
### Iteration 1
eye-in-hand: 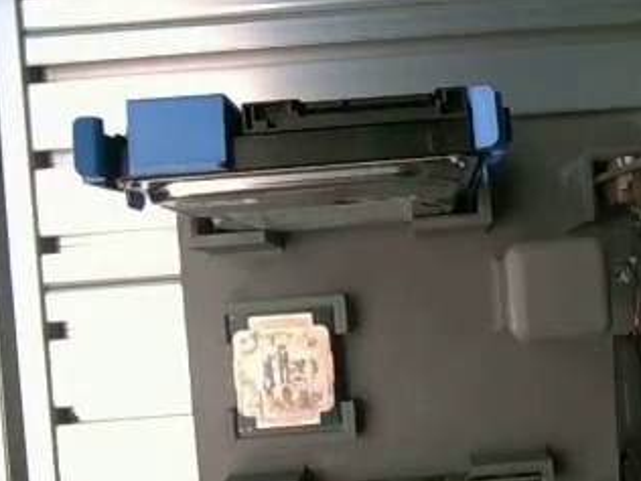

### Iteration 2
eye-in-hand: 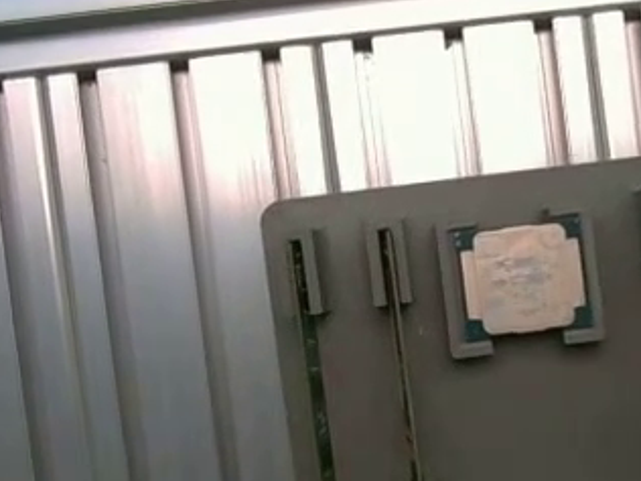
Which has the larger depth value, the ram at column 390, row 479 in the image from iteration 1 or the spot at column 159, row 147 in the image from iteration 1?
ram at column 390, row 479 in the image from iteration 1
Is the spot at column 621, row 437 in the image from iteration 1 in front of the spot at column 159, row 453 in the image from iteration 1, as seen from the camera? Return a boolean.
true
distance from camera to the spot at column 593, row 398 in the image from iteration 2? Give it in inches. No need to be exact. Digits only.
13
